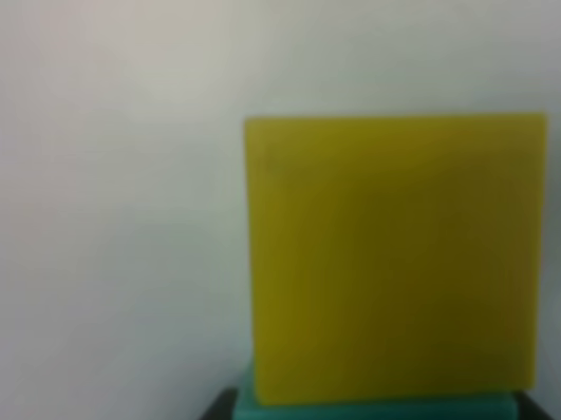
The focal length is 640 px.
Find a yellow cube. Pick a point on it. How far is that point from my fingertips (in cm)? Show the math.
Where the fingertips would meet: pixel (353, 414), depth: about 12.0 cm
Yellow cube: pixel (395, 226), depth: about 9.1 cm
Forward = object depth - fingertip depth = 9.1 - 12.0 = -2.9 cm
Right of the fingertips: about 0.5 cm
Down from the fingertips: about -3.4 cm
Distance = sqrt(forward^2 + right^2 + down^2) = sqrt((-2.9)^2 + 0.5^2 + (-3.4)^2) = 4.5 cm
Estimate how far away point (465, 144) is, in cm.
9.0
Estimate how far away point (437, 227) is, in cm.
9.2
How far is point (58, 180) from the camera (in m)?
0.117
